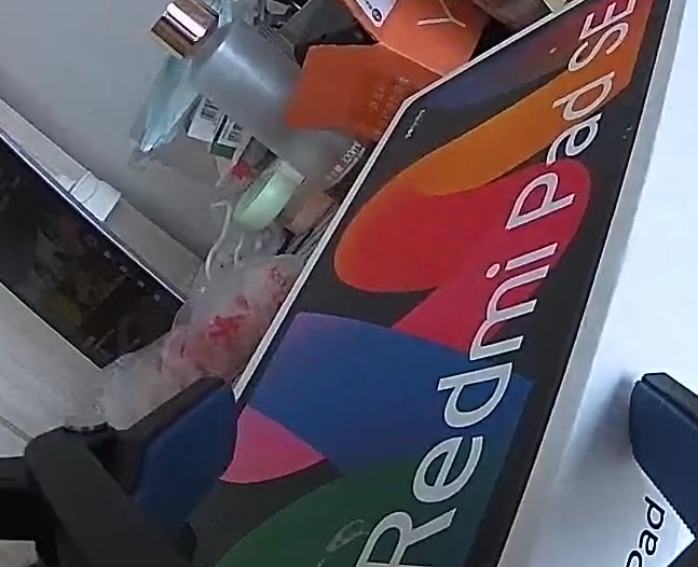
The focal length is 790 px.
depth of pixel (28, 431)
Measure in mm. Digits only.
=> 1033
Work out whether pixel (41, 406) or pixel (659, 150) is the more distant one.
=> pixel (41, 406)
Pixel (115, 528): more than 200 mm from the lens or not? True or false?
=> False.
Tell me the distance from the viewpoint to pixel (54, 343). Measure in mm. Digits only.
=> 1085
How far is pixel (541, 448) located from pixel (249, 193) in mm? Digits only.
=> 494
